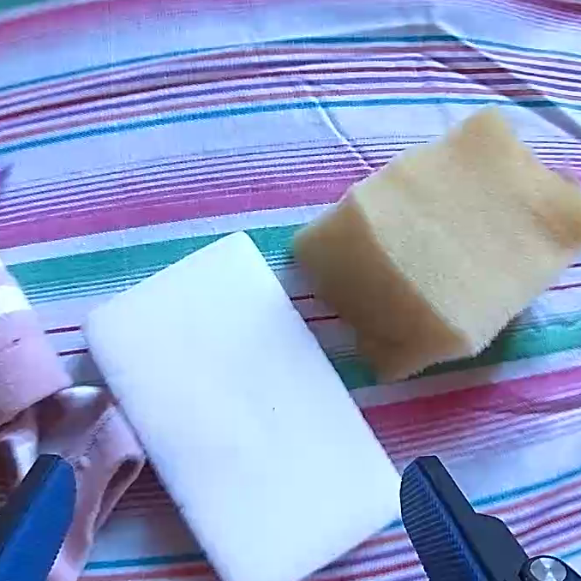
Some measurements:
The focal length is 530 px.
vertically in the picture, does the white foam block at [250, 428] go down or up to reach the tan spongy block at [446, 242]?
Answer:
up
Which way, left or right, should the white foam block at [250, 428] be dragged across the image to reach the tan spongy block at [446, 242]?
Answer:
right
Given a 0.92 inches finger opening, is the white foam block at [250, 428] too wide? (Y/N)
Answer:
Y
